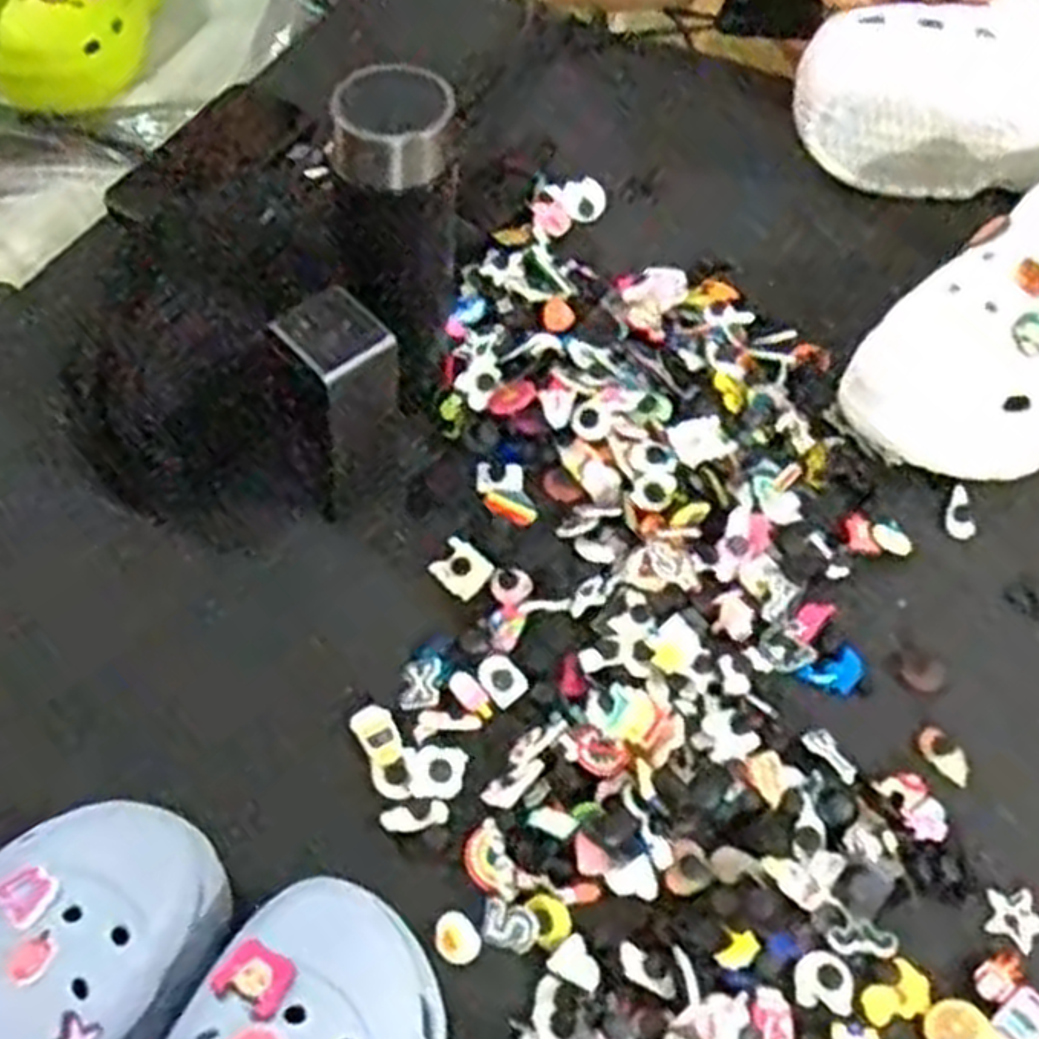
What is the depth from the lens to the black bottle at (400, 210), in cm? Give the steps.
Opposite edges: (408, 65), (408, 399)
Real span across the view ≈ 18.7 cm
Span in pixels = 399 − 65 = 334 px
Focal length ≈ 1190 px
Depth = focal length × real span / span in pixels = 1190 × 18.7 / 334 = 66.6 cm
